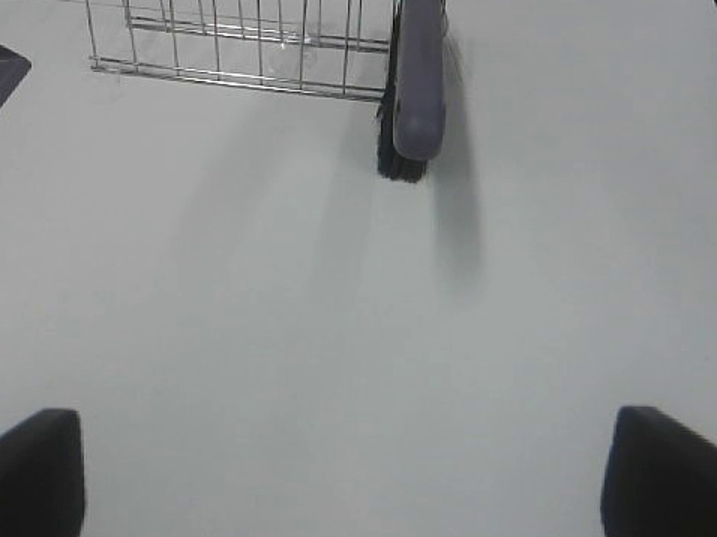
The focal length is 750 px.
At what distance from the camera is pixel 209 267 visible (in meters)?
0.492

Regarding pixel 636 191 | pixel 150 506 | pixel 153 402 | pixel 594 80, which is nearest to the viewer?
pixel 150 506

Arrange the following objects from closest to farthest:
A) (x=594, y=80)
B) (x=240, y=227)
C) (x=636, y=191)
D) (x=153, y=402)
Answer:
(x=153, y=402)
(x=240, y=227)
(x=636, y=191)
(x=594, y=80)

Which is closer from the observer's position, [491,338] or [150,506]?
[150,506]

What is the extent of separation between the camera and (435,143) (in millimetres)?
387

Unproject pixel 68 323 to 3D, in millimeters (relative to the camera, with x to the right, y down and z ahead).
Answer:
(-175, 33, 453)

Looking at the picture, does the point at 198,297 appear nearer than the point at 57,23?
Yes

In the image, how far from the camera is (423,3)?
0.523 m

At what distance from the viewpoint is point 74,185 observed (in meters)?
0.541

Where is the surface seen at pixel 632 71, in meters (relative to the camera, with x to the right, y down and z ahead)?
(0.250, -0.180, 0.694)

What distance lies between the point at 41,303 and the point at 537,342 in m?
0.307

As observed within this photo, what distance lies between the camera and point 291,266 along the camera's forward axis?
1.633ft

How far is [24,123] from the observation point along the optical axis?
58.9 centimetres

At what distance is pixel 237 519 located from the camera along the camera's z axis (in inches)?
14.69

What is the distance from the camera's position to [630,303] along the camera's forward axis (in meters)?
0.491

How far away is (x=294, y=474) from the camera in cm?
39.2

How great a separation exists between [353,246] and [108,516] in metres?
0.231

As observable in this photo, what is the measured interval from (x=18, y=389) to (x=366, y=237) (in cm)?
23.8

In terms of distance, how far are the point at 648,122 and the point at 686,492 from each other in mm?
595

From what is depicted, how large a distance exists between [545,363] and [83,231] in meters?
0.315

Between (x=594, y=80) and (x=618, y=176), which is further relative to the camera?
(x=594, y=80)

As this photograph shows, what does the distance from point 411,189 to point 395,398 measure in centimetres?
18.8

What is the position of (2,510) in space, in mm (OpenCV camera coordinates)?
(-44, 30, 93)
